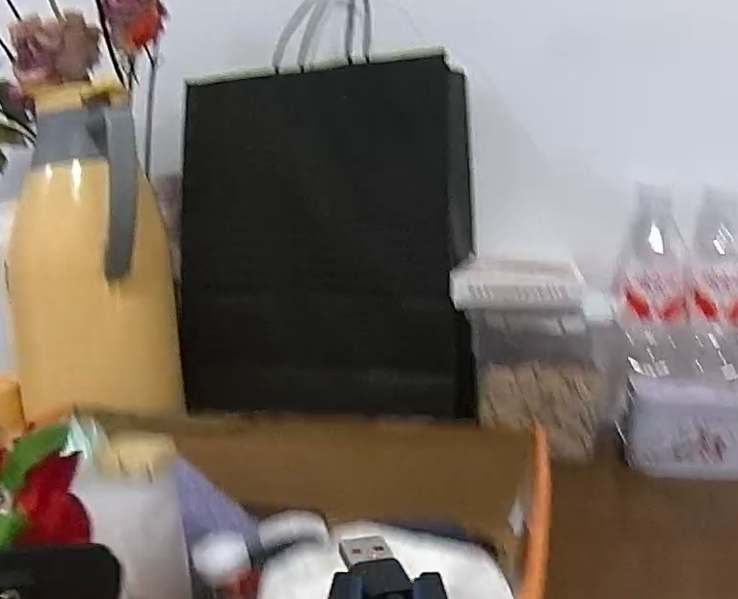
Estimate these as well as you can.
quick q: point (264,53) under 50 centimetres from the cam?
No.
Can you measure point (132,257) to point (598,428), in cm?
40 centimetres.
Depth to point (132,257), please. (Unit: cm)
52 centimetres.
